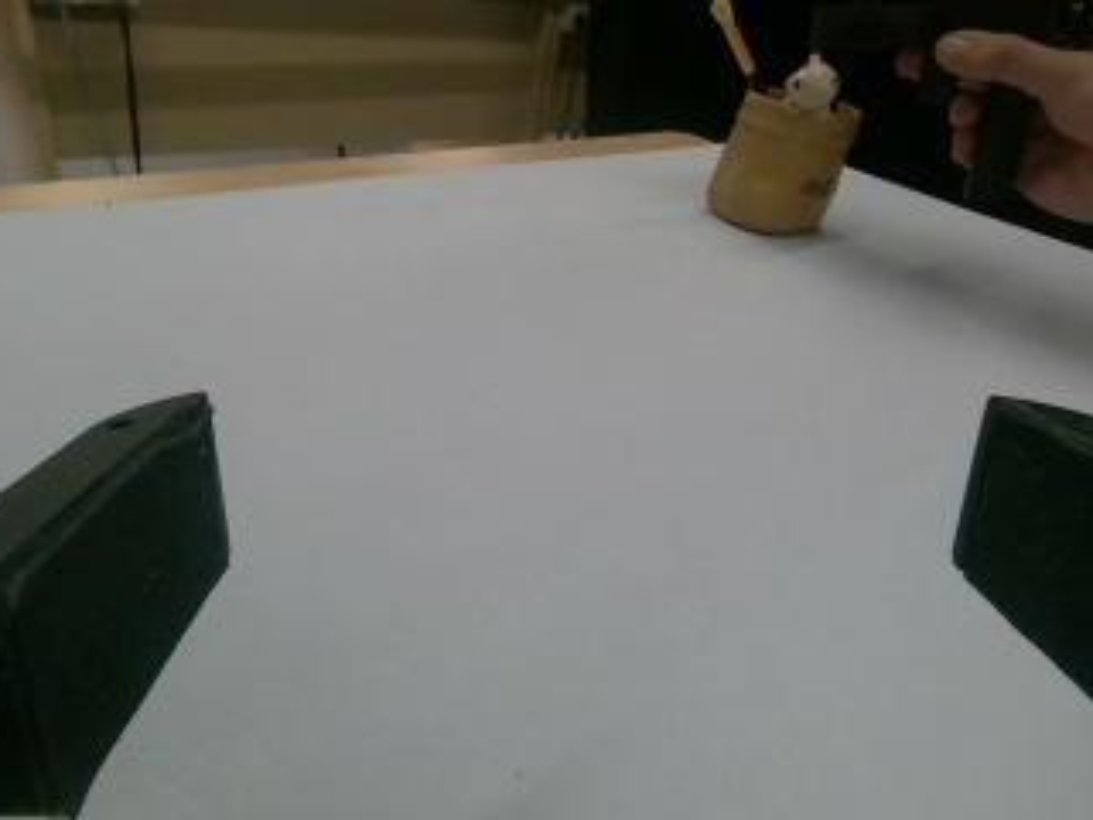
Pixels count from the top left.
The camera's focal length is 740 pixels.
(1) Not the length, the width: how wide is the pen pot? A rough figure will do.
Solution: 71mm
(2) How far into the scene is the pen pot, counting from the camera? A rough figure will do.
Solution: 451mm
